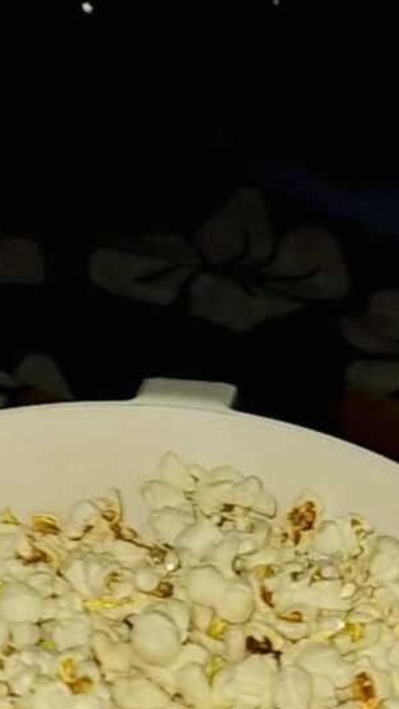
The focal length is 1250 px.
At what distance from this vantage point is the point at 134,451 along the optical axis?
561 millimetres

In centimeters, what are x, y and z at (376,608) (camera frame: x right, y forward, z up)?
(7, 51, -10)

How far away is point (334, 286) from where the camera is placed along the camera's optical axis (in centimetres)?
98

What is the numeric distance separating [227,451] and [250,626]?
0.08m

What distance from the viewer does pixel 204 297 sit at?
95 centimetres

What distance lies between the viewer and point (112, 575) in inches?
20.9

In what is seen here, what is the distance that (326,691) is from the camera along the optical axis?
0.47 m

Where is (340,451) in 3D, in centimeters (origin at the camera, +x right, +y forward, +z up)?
(6, 52, -4)

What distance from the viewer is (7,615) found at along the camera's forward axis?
0.52m

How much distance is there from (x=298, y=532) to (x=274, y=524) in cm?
1

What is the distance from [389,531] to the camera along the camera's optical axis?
0.52 m

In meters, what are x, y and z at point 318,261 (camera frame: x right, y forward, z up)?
(0.10, 1.01, 0.08)

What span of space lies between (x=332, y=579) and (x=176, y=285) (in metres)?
0.48

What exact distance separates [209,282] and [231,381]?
5.4 inches

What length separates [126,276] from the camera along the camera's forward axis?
0.98 meters

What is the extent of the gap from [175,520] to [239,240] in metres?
0.54

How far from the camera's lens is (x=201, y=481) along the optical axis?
1.83ft
